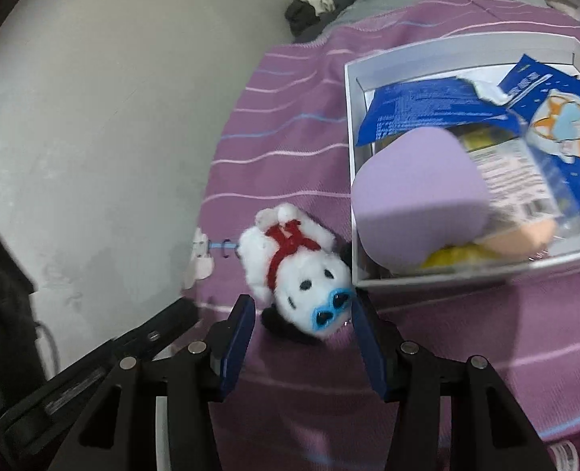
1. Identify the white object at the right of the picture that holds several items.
It is an open white box or bin.
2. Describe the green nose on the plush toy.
The nose is blue, not green.
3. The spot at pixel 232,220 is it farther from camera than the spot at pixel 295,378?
Yep.
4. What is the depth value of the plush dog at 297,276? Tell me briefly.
12.0 cm.
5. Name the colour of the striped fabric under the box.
Purple
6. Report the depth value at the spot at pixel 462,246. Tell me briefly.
8.1 cm.
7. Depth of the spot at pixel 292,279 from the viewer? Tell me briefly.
Close to 12.0 cm.
